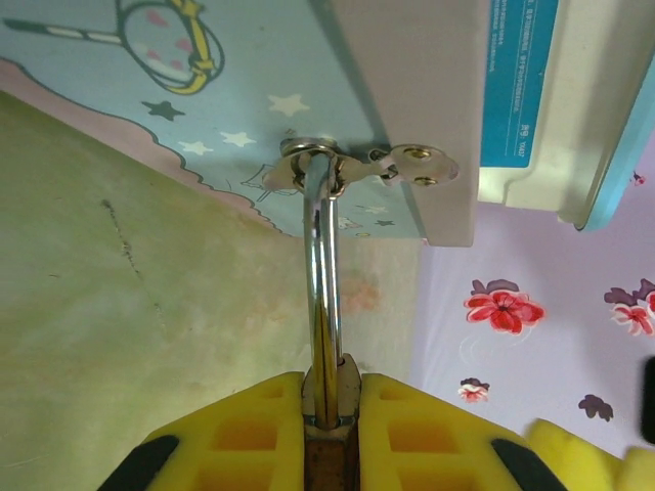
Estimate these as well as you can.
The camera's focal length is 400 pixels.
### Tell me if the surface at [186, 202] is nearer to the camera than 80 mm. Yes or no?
No.

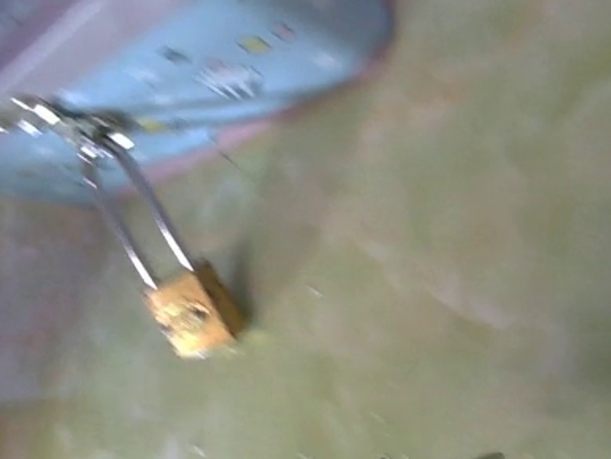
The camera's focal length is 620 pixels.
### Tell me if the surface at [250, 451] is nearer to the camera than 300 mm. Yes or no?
Yes.

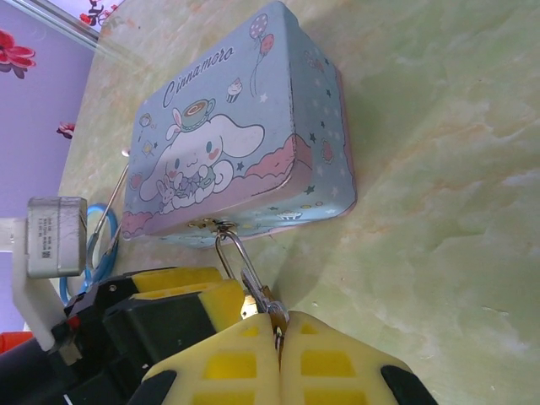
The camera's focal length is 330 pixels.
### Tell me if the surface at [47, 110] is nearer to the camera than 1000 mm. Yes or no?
Yes.

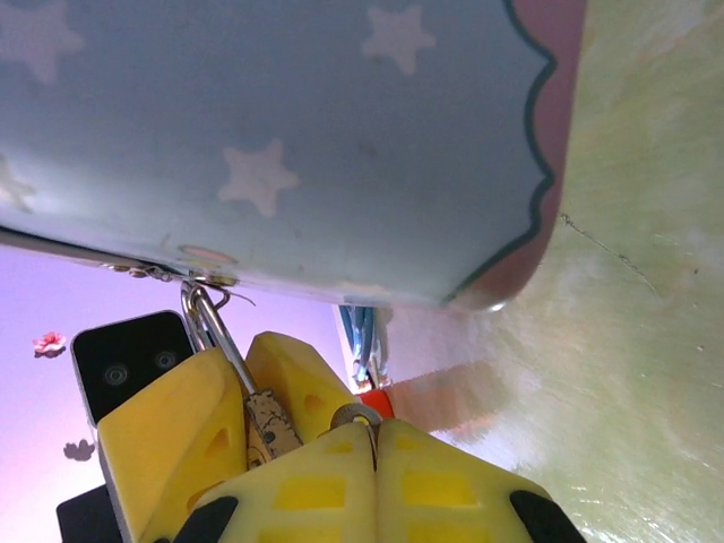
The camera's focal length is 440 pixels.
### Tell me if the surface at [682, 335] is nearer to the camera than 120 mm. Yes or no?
Yes.

